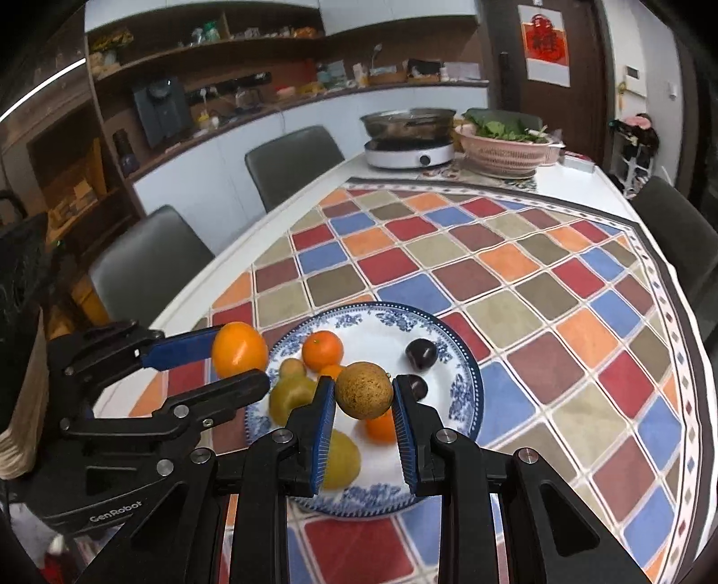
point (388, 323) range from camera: 29.2 cm.
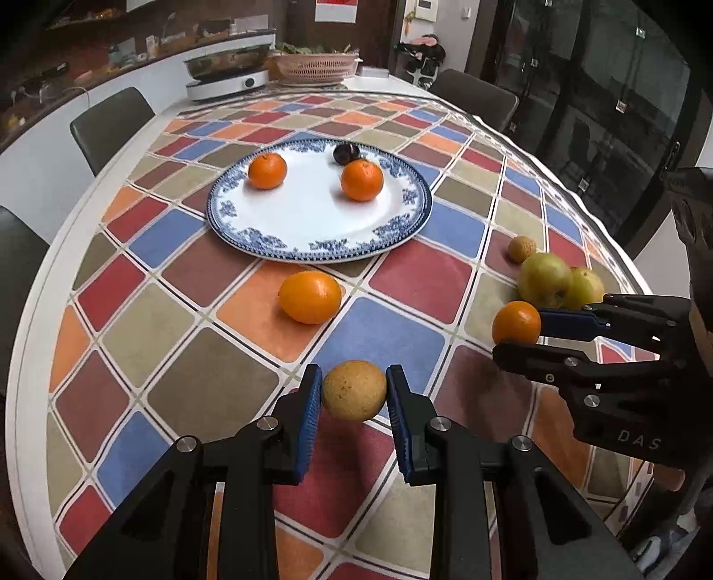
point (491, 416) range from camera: 14.6 cm.
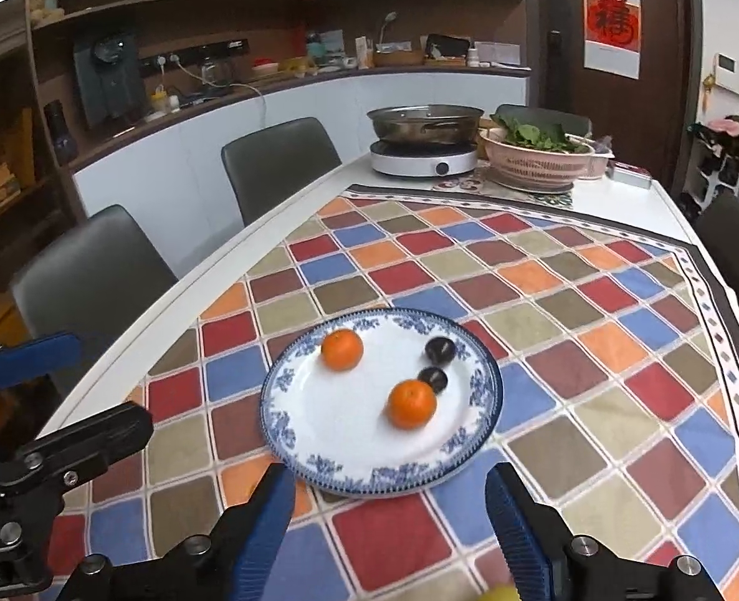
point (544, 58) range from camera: 171.6 cm.
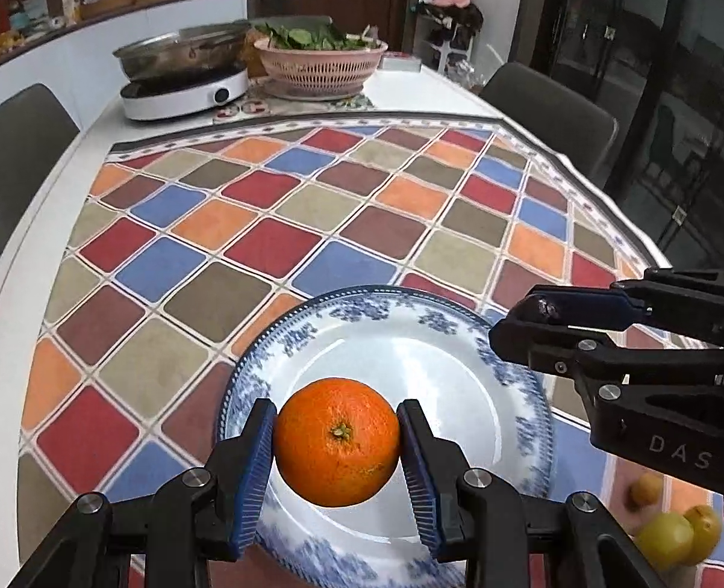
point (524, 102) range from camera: 69.5 cm.
